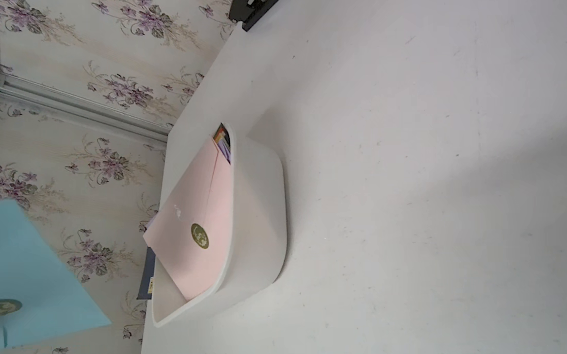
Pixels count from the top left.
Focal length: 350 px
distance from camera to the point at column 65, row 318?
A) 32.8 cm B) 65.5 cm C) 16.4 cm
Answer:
A
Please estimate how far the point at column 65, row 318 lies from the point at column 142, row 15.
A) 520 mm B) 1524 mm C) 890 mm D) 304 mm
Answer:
A
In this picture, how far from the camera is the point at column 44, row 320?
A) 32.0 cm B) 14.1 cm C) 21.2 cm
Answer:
A
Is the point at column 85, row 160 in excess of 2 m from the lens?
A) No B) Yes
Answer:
A
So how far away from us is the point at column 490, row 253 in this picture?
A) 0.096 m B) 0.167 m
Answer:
B
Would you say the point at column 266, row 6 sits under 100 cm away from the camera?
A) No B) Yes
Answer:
B
